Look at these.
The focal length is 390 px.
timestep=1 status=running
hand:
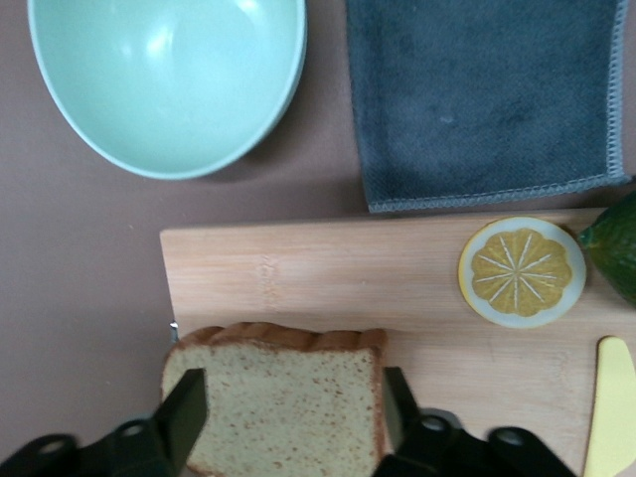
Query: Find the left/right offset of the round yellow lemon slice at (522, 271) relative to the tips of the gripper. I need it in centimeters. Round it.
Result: 11 right
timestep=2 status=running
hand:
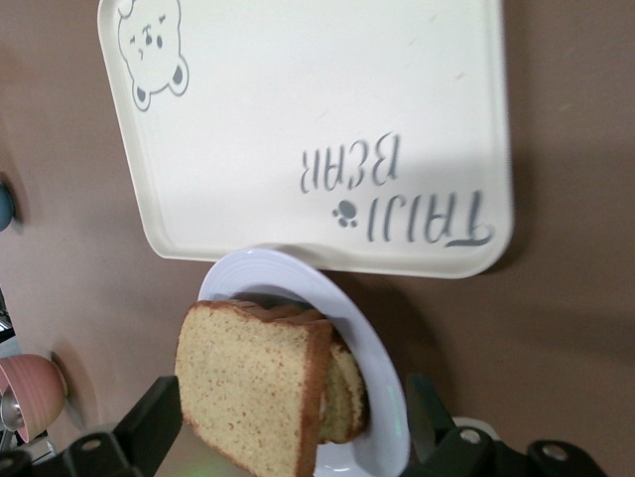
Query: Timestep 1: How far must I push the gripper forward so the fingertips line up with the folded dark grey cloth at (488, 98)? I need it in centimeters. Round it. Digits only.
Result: 4
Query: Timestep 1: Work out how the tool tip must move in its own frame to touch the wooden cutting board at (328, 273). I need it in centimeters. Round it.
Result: 2 right, 3 up, 6 forward
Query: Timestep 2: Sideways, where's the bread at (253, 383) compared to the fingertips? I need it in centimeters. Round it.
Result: 3 left
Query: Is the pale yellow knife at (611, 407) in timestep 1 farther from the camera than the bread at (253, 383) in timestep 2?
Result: no
